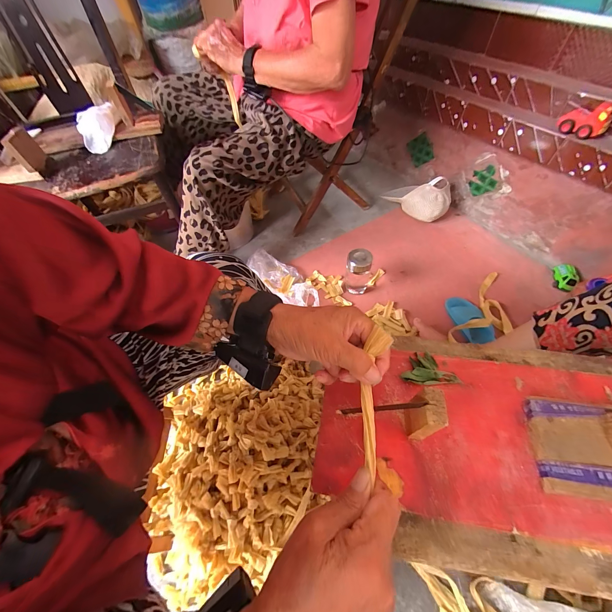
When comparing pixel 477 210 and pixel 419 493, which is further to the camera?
pixel 477 210

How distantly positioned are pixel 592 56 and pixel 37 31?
1.42 m

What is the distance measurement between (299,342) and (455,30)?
3.885 ft

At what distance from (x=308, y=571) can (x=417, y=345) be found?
10.47 inches

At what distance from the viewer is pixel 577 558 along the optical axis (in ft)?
0.80

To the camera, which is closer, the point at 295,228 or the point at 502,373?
the point at 502,373

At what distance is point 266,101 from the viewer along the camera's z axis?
26.89 inches

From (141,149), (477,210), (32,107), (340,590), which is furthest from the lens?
(32,107)

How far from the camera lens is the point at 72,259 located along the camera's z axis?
0.23m

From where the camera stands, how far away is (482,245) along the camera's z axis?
101.1 centimetres

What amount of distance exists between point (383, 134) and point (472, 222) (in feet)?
1.77

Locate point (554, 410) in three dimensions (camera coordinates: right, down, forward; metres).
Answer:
(0.257, 0.108, 0.284)

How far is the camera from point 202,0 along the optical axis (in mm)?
1289

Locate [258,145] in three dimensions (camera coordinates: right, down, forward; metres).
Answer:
(-0.112, -0.384, 0.656)

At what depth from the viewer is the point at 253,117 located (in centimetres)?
71.5

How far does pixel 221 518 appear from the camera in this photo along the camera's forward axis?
1.685 ft

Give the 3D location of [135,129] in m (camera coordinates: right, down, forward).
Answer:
(-0.445, -0.461, 0.715)

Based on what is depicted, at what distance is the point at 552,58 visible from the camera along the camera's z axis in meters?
0.75

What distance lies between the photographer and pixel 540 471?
26.4 centimetres

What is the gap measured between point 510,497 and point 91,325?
0.44 m

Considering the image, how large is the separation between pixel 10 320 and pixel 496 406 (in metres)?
0.46

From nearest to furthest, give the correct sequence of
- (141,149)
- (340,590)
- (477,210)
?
(340,590) → (141,149) → (477,210)

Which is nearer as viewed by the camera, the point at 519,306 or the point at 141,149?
the point at 141,149
